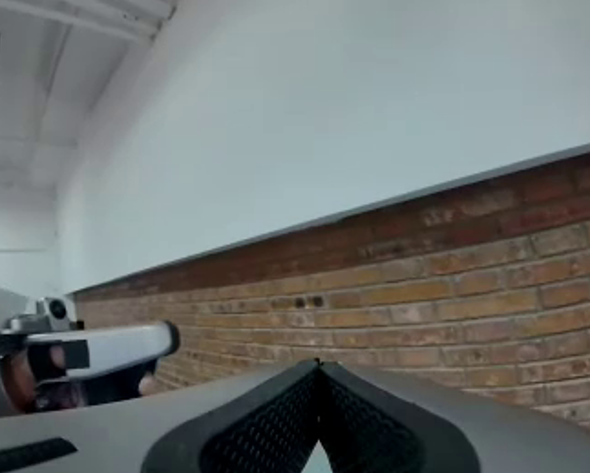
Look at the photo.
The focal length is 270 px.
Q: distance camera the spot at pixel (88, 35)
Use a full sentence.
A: The camera is separated from the spot at pixel (88, 35) by 1.45 m.
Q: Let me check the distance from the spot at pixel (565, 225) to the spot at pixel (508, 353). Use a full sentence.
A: The spot at pixel (565, 225) and the spot at pixel (508, 353) are 0.31 m apart.
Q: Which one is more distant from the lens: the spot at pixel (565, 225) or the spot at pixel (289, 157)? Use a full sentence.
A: Out of the spot at pixel (565, 225) and the spot at pixel (289, 157), the one further from the camera is the spot at pixel (289, 157).
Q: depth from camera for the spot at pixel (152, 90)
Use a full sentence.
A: In this image, the depth of the spot at pixel (152, 90) is roughly 1.28 m.
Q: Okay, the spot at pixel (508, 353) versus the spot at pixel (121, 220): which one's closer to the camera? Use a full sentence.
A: Measured from the camera, the closer of the spot at pixel (508, 353) and the spot at pixel (121, 220) is the spot at pixel (508, 353).
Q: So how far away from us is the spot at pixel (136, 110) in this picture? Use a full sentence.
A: Relative to the camera, the spot at pixel (136, 110) sits at a depth of 1.41 m.
